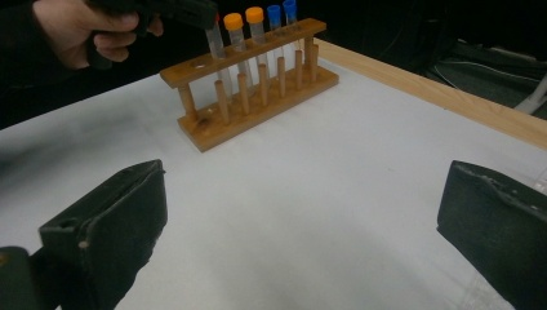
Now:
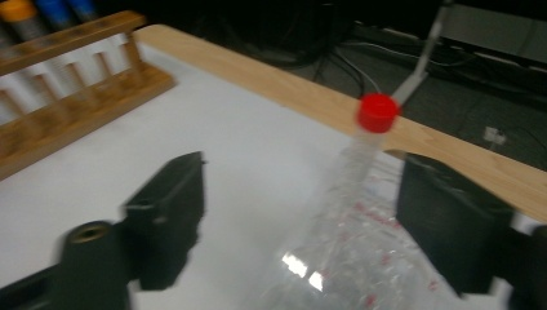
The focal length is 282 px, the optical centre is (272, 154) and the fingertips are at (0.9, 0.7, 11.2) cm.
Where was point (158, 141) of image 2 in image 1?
[335, 127]
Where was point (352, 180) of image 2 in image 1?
out of view
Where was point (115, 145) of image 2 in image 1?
[300, 126]
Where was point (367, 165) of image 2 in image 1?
out of view
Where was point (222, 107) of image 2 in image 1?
[386, 105]
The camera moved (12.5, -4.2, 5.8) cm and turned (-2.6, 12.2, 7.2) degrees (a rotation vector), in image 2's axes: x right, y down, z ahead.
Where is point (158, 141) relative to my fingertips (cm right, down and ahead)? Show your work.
Same point in image 1: (335, 127)
Lens distortion: small
Corrected for the turn = (335, 127) rotated by (2.6, -12.2, -7.2) degrees = (270, 111)
Shift in x = 270 - 158 = 112 px
Pixels from centre = 270 - 272 = -2 px
Depth = (focal length * move right - pixels from centre * move ahead) / shift = (282 * 12.5 - (-2) * 5.8) / 112 = (3525 - (-11.6)) / 112 = 3536.6 / 112 = 31.6 cm
Right of the camera ≈ -12.9 cm
Down from the camera ≈ -1.5 cm
From the fingertips = (right, down, depth) - fingertips = (-12.9, -1.5, 31.6) - (0.9, 0.7, 11.2) = (-13.8, -2.2, 20.4) cm
Between the fingers? no
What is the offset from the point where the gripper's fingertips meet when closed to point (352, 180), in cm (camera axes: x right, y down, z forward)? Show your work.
Same point in image 1: out of view, so can't triangulate
Depth by eye ≈ 18.0 cm
Right of the camera = (x - centre x) * depth / focal length = (352 - 272) * 18.0 / 282 = 5.1 cm
Down from the camera = (y - centre y) * depth / focal length = (180 - 154) * 18.0 / 282 = 1.7 cm
From the fingertips = (right, down, depth) - fingertips = (5.1, 1.7, 18.0) - (0.9, 0.7, 11.2) = (4.2, 1.0, 6.8) cm
Between the fingers? no
